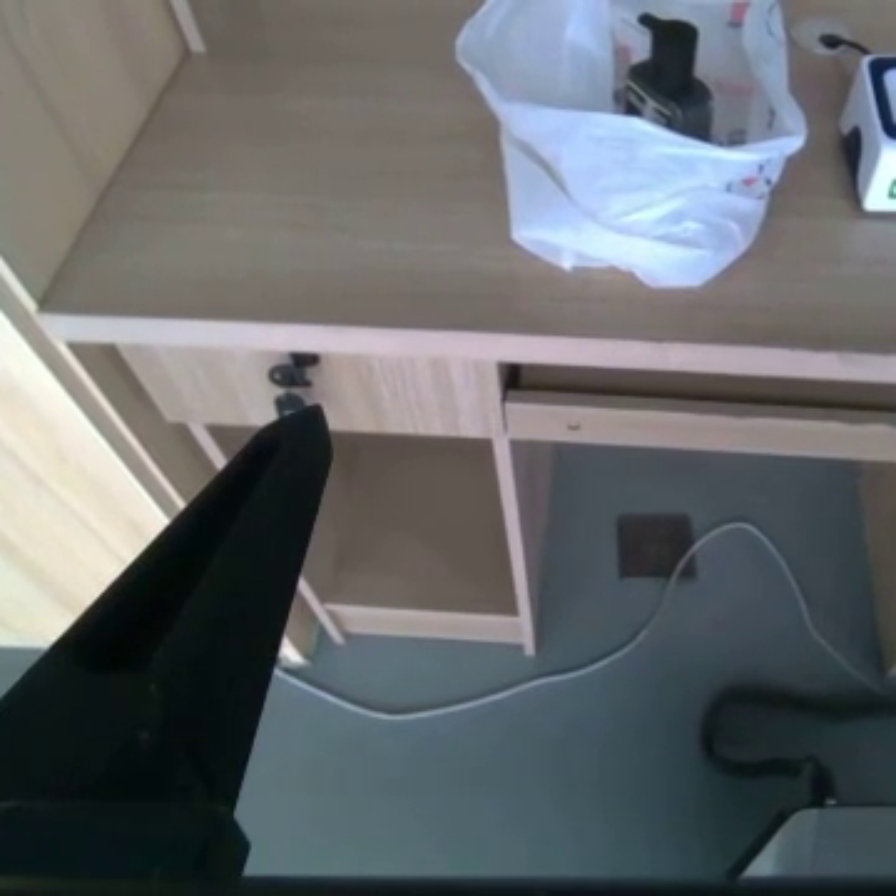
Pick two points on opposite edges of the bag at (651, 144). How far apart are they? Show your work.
True span ≈ 20.4 cm
Edge pixels: (504, 144), (802, 144)
Apparent span = 802 − 504 = 298 px
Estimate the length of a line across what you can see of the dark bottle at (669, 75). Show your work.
True span ≈ 5.1 cm
Edge pixels: (629, 67), (702, 82)
Apparent span = √((702 − 629)² + (82 − 67)²) = 75 px
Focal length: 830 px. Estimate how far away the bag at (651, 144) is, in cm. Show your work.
Distance from the camera = focal length × true span / apparent span = 830 × 20.4 / 298 = 56.8 cm
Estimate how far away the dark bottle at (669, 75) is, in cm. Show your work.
Distance from the camera = focal length × true span / apparent span = 830 × 5.1 / 75 = 56.4 cm
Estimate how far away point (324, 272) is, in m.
0.578
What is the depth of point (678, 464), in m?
1.317
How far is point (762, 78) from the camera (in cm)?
59.1
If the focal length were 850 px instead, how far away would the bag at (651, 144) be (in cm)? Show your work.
Distance from the camera = focal length × true span / apparent span = 850 × 20.4 / 298 = 58.2 cm
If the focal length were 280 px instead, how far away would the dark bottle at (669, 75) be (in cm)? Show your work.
Distance from the camera = focal length × true span / apparent span = 280 × 5.1 / 75 = 19.0 cm
